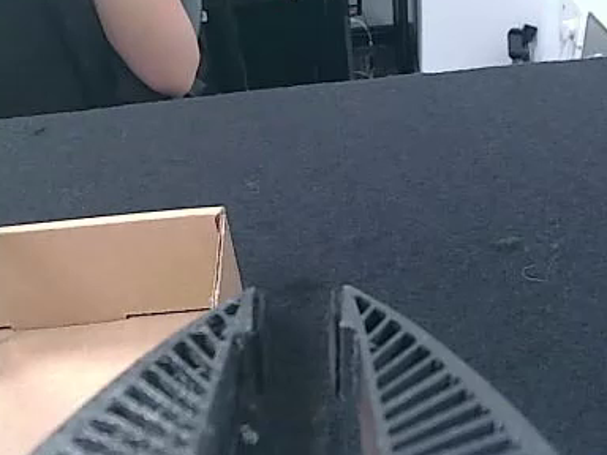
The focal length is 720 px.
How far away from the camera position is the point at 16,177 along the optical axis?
1.278 feet

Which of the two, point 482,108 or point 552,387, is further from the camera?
point 482,108

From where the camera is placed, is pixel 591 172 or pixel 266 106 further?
pixel 266 106

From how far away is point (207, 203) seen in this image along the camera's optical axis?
34.4 centimetres

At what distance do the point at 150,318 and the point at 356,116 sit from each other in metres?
0.155

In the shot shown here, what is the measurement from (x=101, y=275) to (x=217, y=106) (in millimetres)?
158

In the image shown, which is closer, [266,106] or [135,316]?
[135,316]

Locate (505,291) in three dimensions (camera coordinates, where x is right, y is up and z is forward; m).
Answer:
(0.076, -0.024, 0.271)

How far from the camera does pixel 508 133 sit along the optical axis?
34.2cm

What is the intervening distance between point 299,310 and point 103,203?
13.2 cm

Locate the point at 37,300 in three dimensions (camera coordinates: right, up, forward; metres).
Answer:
(-0.104, -0.028, 0.286)

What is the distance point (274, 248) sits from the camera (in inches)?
12.27

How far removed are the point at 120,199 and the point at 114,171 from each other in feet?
0.087

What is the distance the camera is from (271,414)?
251 mm

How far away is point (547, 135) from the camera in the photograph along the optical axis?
13.20 inches

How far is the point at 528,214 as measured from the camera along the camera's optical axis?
0.983 feet

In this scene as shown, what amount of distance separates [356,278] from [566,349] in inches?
3.29

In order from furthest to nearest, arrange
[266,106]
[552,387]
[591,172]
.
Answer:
[266,106] > [591,172] > [552,387]

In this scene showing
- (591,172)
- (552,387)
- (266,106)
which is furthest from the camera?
(266,106)

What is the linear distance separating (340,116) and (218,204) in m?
0.085

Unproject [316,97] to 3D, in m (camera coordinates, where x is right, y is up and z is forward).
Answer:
(0.007, 0.073, 0.397)

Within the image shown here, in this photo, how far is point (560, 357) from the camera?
246mm

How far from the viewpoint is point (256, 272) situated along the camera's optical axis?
0.304 metres
